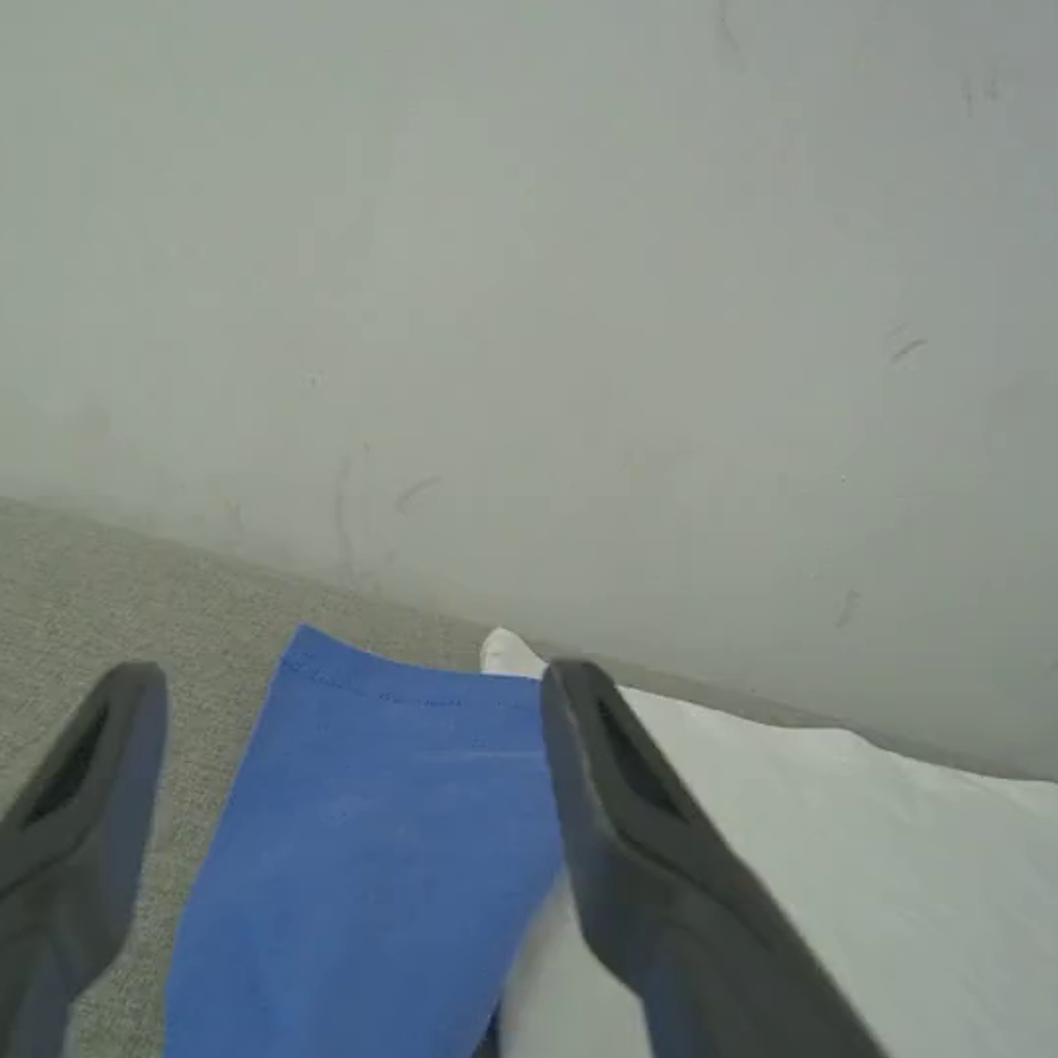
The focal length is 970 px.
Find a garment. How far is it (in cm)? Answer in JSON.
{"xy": [380, 866], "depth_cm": 23.1}
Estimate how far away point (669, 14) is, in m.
0.357
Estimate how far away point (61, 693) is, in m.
0.273
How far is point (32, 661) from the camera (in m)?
0.284
